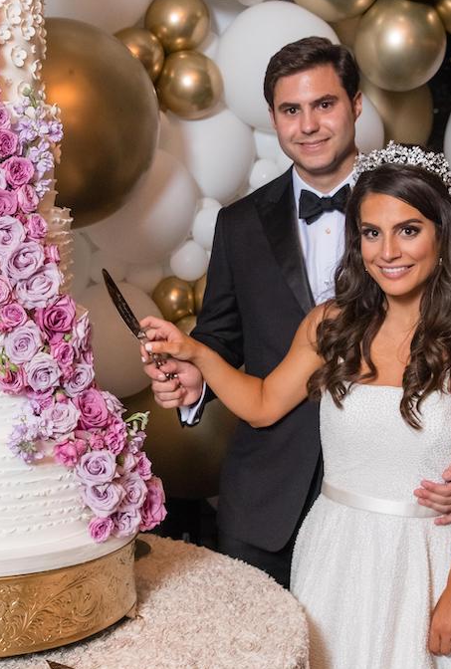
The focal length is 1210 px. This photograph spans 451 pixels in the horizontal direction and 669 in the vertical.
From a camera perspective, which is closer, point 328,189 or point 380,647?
point 380,647

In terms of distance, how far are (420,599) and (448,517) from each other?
0.18 meters

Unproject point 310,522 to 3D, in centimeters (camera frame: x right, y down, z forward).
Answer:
(18, 40, 261)

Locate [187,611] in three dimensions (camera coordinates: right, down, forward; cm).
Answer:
(-7, 51, 220)

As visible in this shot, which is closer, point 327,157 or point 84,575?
point 84,575

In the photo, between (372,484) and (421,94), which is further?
(421,94)

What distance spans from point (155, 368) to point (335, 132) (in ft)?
2.36

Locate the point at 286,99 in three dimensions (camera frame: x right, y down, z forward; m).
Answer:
(0.14, -0.55, 2.84)

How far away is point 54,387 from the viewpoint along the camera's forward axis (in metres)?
1.96

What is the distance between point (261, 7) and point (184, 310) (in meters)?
0.87

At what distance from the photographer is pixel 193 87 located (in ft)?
11.1

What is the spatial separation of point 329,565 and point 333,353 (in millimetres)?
438

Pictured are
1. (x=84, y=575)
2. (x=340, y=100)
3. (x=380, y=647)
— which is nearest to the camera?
(x=84, y=575)

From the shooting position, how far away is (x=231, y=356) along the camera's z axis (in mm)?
3134

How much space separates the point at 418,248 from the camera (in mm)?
2420

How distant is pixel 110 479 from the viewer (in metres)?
2.00

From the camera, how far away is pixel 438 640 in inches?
92.0

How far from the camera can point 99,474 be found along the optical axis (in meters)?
1.99

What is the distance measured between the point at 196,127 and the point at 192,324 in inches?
22.0

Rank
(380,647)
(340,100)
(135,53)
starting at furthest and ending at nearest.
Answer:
(135,53) → (340,100) → (380,647)

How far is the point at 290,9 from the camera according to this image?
3425mm

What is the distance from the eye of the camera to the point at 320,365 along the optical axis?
265 centimetres

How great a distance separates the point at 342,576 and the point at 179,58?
1.63 meters
